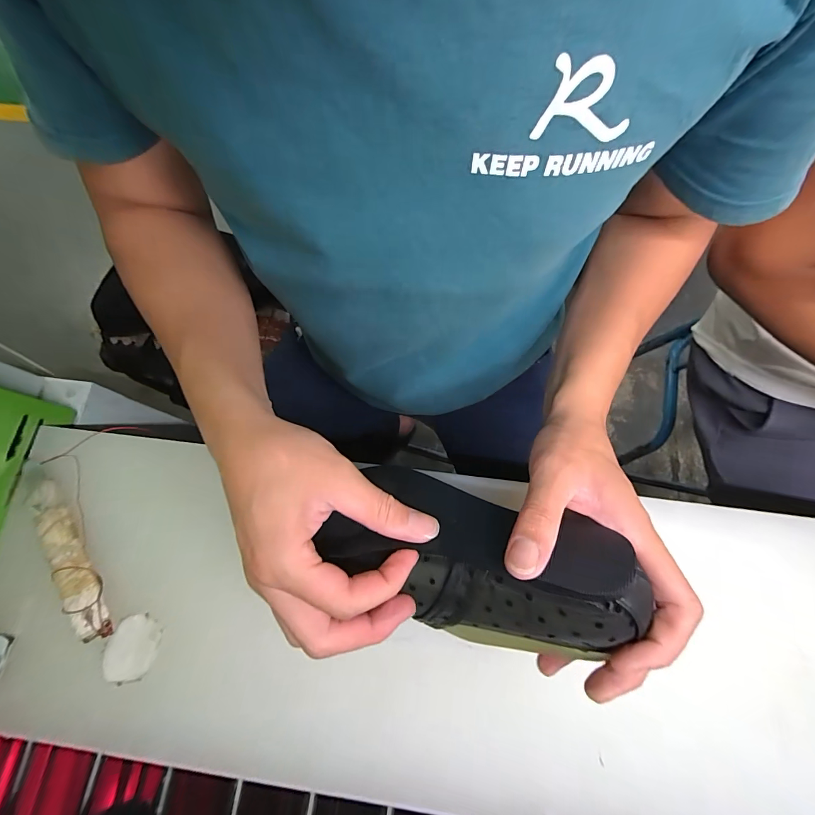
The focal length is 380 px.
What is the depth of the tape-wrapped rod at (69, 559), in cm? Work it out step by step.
Edges: (41, 477), (97, 638)
Real size ≈ 14.2 cm
Size in the image = √((97 − 41)² + (638 − 477)²) = 170 px
Depth = focal length × real size ÷ size in the image = 380 × 14.2 ÷ 170 = 31.7 cm
